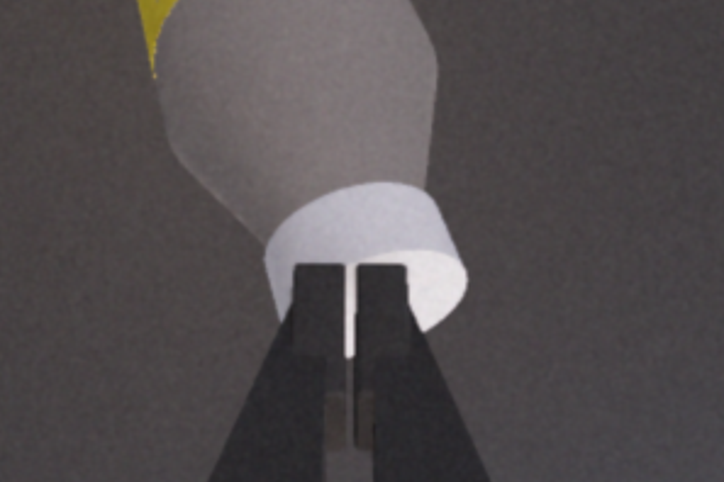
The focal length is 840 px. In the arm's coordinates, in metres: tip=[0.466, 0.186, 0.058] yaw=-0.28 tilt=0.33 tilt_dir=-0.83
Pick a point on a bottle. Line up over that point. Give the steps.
Bottle: pixel (276, 15)
Spot straight below the gripper: (345, 276)
Offset right in the image ≈ 0.001 m
Offset up in the image ≈ 0.013 m
Image right, in the arm's axes = (cos(yaw), sin(yaw)) = (cos(-0.28), sin(-0.28)) = (0.961, -0.276)
Image up, in the arm's axes = (-sin(yaw), cos(yaw)) = (0.276, 0.961)
Move = offset right * image right + offset up * image up = 0.001 * (0.961, -0.276) + 0.013 * (0.276, 0.961) = (0.005, 0.012) m
New position = tip + move = (0.466, 0.186) + (0.005, 0.012) = (0.471, 0.198) m
Length of the move = sqrt(0.005^2 + 0.012^2) = 0.013 m
Already lined up (within 0.02 m)? 0.013 < 0.02, so yes
